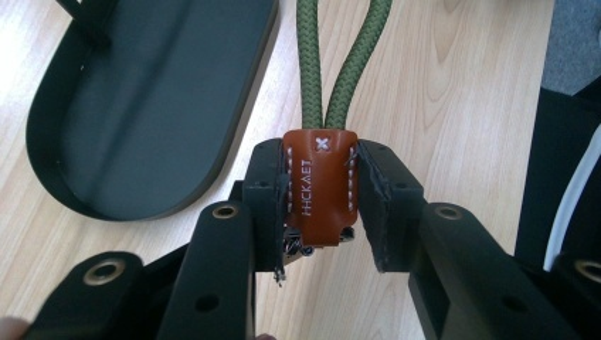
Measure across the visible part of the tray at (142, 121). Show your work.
True span ~ 16.1 cm
Edge pixels: (30, 110), (241, 110)
Span in pixels = 241 - 30 = 211 px
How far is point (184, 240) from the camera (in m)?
0.258
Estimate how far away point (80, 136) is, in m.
0.268
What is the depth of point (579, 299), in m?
0.056
